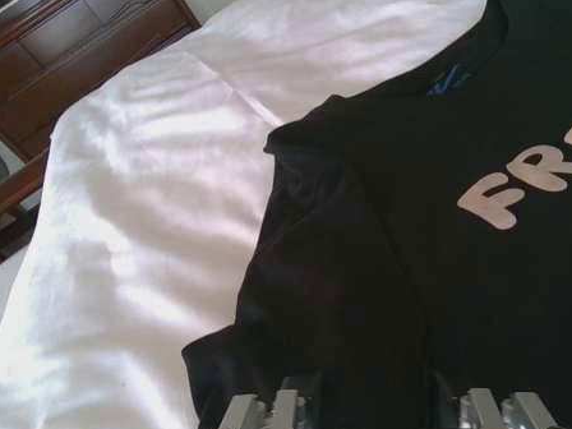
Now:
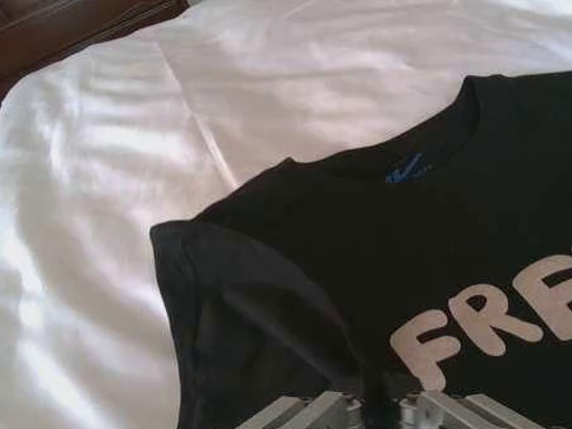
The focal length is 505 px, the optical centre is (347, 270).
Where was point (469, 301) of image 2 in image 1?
[526, 161]
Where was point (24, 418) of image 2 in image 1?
[137, 336]
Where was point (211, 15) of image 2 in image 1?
[232, 17]
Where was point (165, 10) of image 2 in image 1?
[182, 38]
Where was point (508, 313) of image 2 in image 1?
[565, 160]
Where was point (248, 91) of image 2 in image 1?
[282, 62]
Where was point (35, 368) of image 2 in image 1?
[136, 301]
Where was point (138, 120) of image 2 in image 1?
[184, 109]
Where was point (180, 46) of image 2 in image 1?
[208, 47]
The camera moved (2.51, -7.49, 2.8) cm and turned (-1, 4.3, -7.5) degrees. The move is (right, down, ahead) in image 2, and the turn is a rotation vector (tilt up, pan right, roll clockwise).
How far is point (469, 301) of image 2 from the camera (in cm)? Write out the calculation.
In image 1: (526, 161)
Lens distortion: small
With the camera's turn undone = (526, 161) rotated by (1, -4.3, 7.5) degrees = (498, 176)
Shift in y = 176 - 301 = -125 px
Pixels from centre = 176 - 270 = -94 px
Depth = (focal length · move down - pixels from centre · move ahead) / shift = (505 · (-7.49) - (-94) · 2.8) / (-125) = (-3782.45 - (-263.2)) / (-125) = -3519.25 / (-125) = 28.2 cm
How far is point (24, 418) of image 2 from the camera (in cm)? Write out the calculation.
In image 1: (137, 336)
Lens distortion: small
With the camera's turn undone = (137, 336) rotated by (1, -4.3, 7.5) degrees = (85, 298)
Shift in y = 298 - 418 = -120 px
Pixels from centre = 298 - 270 = 28 px
Depth = (focal length · move down - pixels from centre · move ahead) / shift = (505 · (-7.49) - 28 · 2.8) / (-120) = (-3782.45 - 78.4) / (-120) = -3860.85 / (-120) = 32.2 cm
